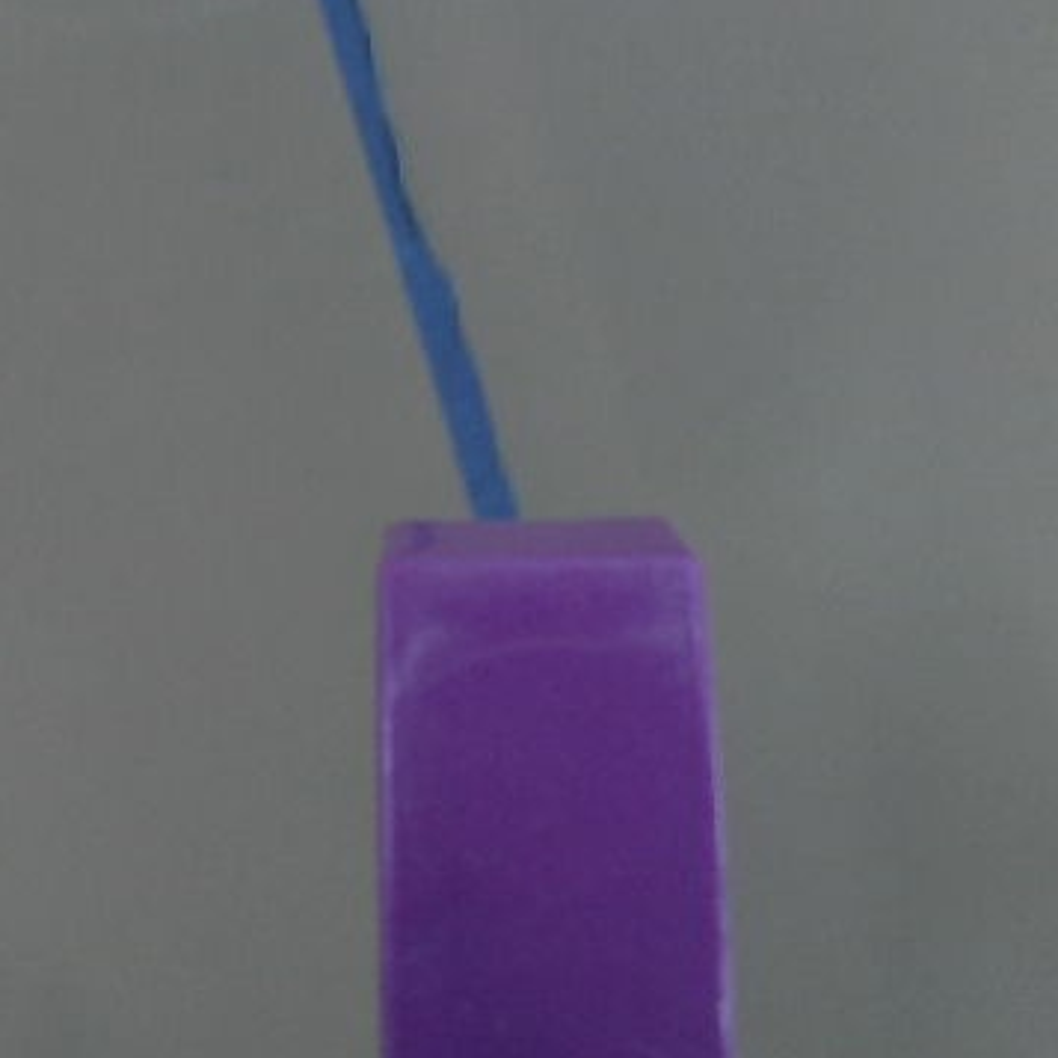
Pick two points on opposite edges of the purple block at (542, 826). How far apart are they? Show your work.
True size: about 3.0 cm
Edges: (384, 827), (719, 825)
Size in the image = sqrt((719 - 384)^2 + (827 - 825)^2) = 335 px
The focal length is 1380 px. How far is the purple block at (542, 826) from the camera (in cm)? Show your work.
Depth = focal length * true size / size in the image = 1380 * 3.0 / 335 = 12.4 cm
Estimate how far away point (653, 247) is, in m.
0.297
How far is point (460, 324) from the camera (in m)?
0.286
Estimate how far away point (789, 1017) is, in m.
0.316
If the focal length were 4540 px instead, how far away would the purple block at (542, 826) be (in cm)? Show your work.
Depth = focal length * true size / size in the image = 4540 * 3.0 / 335 = 40.7 cm
